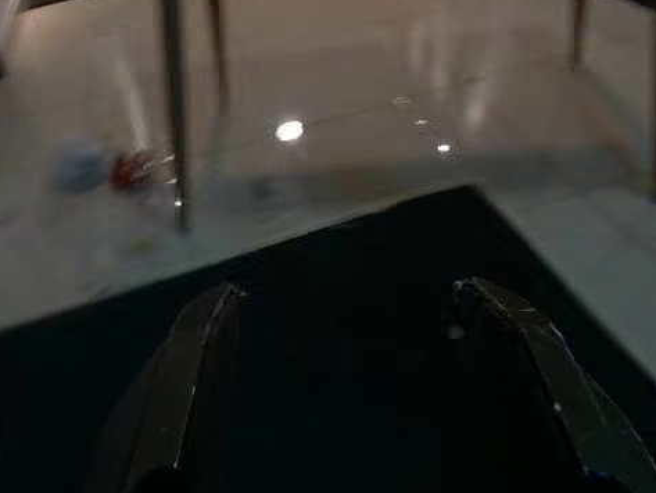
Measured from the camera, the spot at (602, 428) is 2.9 in away.
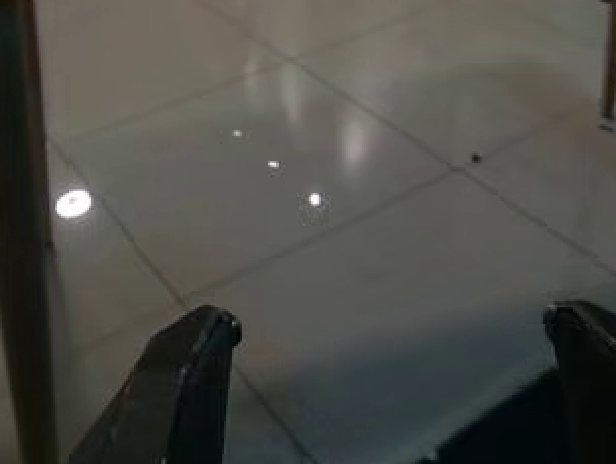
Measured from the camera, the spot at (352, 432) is 40.4 in away.
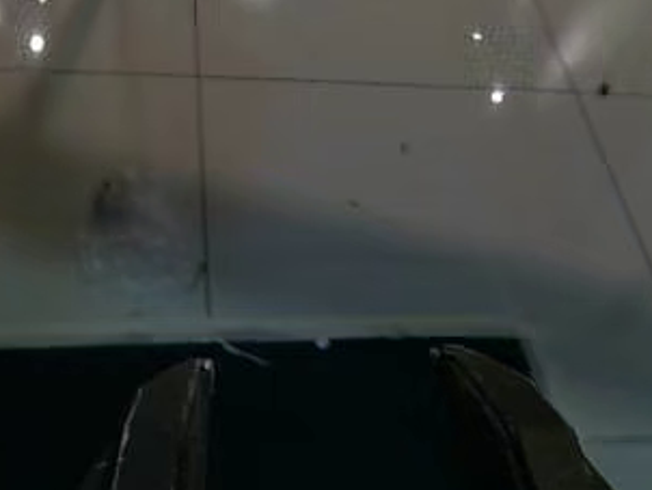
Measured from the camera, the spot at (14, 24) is 45.4 in away.
